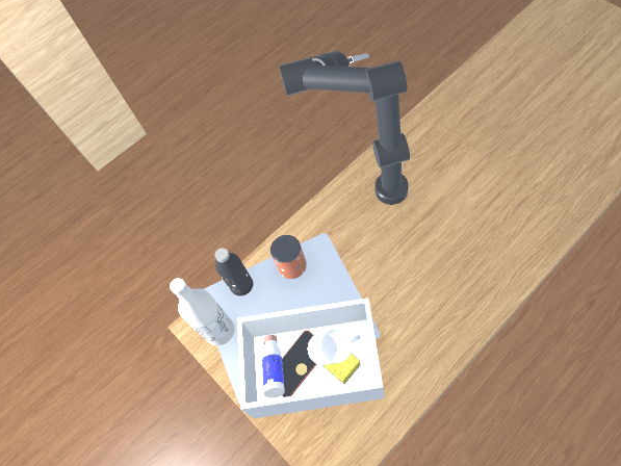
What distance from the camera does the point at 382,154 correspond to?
131.5 cm

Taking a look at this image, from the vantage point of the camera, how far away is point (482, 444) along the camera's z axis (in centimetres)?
192.8

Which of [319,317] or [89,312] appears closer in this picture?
[319,317]

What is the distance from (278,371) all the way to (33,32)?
1.591 meters

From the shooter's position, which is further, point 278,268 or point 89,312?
point 89,312

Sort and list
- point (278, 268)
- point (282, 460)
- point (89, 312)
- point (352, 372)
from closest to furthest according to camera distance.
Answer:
point (352, 372), point (278, 268), point (282, 460), point (89, 312)

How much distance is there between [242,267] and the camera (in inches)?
53.17

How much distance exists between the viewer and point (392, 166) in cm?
136.6

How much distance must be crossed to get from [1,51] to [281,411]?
1.637 metres

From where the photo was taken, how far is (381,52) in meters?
2.803

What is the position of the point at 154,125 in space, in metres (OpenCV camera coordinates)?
(-0.752, -0.521, 2.776)

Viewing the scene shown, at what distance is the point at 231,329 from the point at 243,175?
4.275ft

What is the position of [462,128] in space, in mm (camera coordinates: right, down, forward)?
(433, -298, 1578)

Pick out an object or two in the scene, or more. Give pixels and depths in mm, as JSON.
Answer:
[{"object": "mug", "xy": [331, 346], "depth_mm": 1289}, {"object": "can", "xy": [288, 256], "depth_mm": 1347}, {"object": "bottle", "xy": [273, 368], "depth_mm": 1260}]

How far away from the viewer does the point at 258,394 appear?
131.6 cm

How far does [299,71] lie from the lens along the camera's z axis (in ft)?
4.041

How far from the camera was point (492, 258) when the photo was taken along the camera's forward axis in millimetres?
1390

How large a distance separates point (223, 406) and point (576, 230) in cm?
139.3
